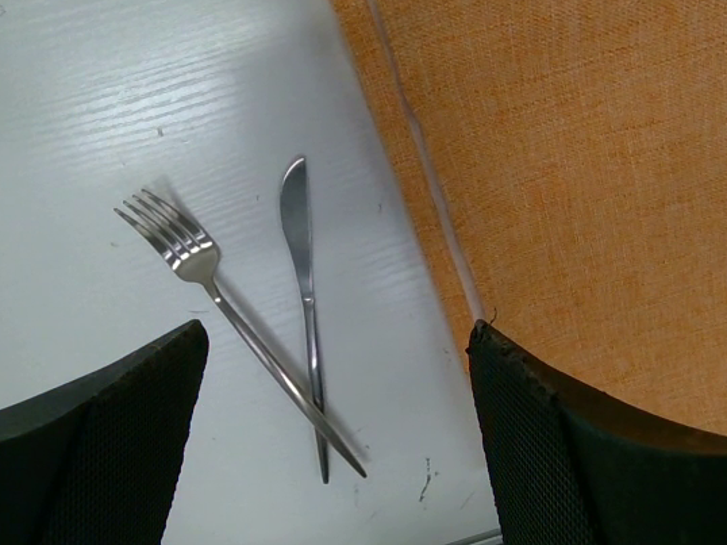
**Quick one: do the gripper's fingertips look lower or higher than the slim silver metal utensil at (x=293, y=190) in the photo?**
lower

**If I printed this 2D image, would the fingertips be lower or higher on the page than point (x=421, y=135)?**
lower

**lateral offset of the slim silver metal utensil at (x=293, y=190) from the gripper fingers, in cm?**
left 2.7 cm

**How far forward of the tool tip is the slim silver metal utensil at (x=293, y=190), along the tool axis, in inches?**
approximately 4.8 in

